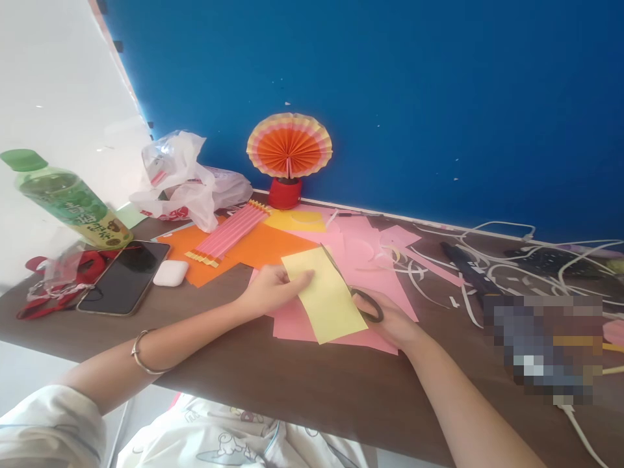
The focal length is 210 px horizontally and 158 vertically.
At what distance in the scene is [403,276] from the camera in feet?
1.393

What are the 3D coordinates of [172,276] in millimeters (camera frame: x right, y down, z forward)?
(-218, 90, 287)

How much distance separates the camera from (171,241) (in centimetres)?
34.3

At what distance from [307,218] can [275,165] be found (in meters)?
0.166

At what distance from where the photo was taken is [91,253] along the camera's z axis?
0.884 ft

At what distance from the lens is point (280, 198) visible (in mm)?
457

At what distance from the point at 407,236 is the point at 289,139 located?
0.367m

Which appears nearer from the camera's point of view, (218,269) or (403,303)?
(218,269)

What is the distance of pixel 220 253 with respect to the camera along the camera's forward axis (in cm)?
34.7

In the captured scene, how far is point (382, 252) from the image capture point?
45.4 cm

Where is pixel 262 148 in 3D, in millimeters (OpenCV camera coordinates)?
(-84, -193, 342)

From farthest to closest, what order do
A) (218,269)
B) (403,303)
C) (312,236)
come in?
(312,236), (403,303), (218,269)

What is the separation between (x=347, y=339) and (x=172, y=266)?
287 mm

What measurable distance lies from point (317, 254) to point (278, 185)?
0.773ft

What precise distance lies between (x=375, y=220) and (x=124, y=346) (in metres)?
0.530

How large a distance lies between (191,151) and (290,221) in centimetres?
25.9

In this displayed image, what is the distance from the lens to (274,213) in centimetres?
46.3

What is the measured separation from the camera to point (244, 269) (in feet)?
1.146

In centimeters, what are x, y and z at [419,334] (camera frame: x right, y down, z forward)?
(12.1, 15.6, 27.7)

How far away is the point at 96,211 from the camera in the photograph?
235 millimetres

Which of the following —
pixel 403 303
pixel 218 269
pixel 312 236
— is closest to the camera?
pixel 218 269

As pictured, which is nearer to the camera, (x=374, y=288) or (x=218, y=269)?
(x=218, y=269)
